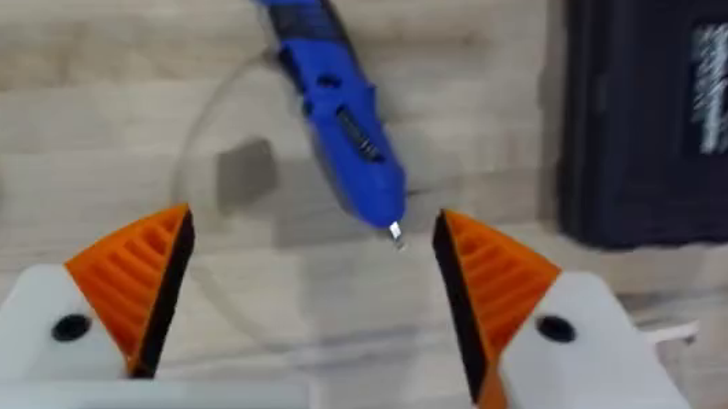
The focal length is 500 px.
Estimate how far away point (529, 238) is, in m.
0.43
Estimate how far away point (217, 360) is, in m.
0.41
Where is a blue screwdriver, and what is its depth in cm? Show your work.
Pixel: (317, 61)
Endpoints: (308, 117), (373, 88)
Size in the image = sqrt((373 - 308)^2 + (117 - 88)^2) = 71 px
Real size ≈ 5.2 cm
Distance from the camera = focal length * real size / size in the image = 500 * 5.2 / 71 = 36.6 cm
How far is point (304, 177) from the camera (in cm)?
40.2
